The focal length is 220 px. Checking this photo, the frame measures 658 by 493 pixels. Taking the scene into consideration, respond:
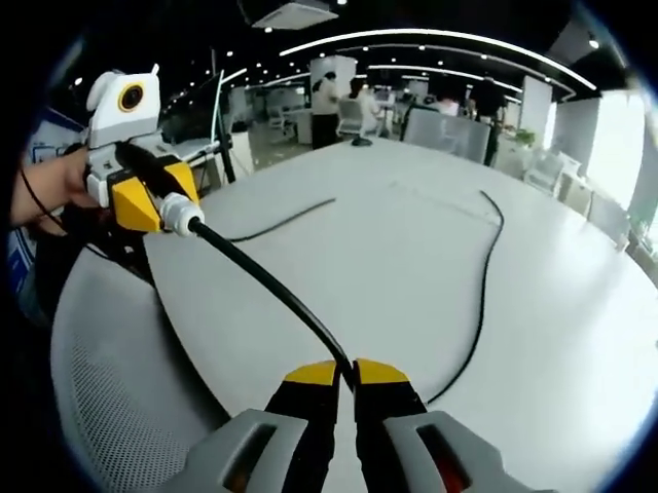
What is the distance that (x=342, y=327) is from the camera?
252 millimetres

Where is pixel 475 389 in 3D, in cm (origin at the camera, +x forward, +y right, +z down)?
(17.2, 15.2, 15.0)

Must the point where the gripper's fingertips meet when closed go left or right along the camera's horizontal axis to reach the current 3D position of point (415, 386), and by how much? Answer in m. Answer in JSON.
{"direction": "right", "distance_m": 0.077}

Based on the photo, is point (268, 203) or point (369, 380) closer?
point (369, 380)

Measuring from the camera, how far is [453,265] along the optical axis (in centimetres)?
32.3

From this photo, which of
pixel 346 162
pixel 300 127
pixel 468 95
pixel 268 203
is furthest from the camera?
pixel 300 127

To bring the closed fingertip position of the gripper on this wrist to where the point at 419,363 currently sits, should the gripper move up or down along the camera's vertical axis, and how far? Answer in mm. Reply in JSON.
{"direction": "down", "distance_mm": 58}

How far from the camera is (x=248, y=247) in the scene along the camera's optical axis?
373 mm

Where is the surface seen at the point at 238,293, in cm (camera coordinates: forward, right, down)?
(29.3, -14.8, 5.6)

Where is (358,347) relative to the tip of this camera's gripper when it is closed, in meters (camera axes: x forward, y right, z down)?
(0.104, 0.018, 0.043)

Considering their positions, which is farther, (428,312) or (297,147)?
(297,147)

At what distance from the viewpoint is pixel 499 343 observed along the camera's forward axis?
21.0 centimetres

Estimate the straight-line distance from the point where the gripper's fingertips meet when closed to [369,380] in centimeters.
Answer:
4.7

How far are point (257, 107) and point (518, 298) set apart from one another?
5.67 m

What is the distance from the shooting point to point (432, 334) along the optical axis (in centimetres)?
23.5

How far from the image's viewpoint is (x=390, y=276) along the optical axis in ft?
1.02

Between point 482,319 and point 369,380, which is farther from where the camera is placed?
point 482,319

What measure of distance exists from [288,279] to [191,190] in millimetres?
208

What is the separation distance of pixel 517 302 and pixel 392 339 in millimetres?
224

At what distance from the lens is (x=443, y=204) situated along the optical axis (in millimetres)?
481

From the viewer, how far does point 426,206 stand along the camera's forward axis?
471 mm

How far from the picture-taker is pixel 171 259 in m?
0.35

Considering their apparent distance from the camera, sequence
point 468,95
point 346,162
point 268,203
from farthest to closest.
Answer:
1. point 468,95
2. point 346,162
3. point 268,203

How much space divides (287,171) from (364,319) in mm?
593

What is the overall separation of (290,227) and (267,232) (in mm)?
46

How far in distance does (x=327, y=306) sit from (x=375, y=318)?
0.06 m

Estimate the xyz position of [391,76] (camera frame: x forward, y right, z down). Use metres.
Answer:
(2.675, 0.885, -3.028)
